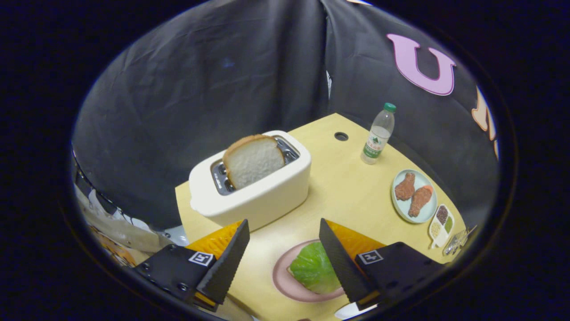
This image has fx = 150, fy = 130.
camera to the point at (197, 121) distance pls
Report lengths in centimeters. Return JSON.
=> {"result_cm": 48.3}
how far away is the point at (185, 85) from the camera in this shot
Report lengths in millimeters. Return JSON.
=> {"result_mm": 345}
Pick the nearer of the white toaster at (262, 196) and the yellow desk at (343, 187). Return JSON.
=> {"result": "white toaster"}
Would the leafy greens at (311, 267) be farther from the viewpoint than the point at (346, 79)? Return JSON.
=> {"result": false}
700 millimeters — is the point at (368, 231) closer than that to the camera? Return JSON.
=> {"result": true}
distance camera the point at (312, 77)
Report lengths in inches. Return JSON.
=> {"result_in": 21.9}
